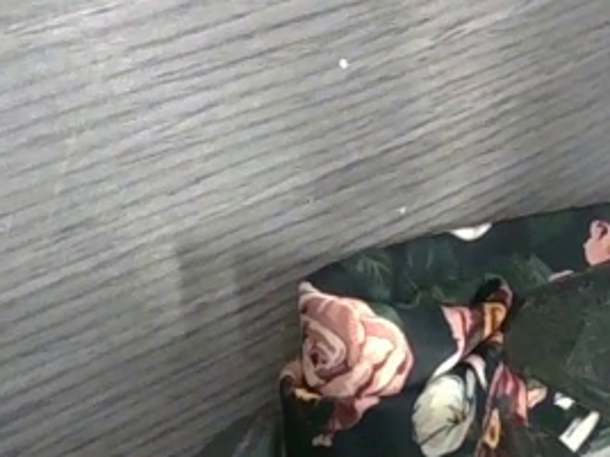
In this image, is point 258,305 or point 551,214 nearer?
point 258,305

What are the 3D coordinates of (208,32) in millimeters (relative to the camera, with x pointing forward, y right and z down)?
(140, -13, -27)

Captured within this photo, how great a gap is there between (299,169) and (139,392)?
0.04m

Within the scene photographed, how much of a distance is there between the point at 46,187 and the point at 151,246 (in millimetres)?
16

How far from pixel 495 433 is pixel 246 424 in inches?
1.64

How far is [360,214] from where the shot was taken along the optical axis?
15.7 centimetres

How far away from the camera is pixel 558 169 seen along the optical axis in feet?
0.59

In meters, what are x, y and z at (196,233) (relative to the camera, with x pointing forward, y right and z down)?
(0.142, -0.015, 0.001)

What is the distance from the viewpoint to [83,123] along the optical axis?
132mm

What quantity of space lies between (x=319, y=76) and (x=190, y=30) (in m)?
0.02

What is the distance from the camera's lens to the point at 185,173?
14.0 cm

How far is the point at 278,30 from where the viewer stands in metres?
0.14

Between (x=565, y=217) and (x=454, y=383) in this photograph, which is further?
(x=565, y=217)

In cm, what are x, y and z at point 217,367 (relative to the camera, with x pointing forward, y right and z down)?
(14.6, -1.3, 2.1)

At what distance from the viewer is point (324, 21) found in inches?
5.89

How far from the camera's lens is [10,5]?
0.12 meters

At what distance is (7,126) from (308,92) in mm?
44

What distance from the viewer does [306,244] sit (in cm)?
15.2

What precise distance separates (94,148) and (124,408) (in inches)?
1.42

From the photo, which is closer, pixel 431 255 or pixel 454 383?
pixel 454 383

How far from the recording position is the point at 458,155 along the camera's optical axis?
0.548ft
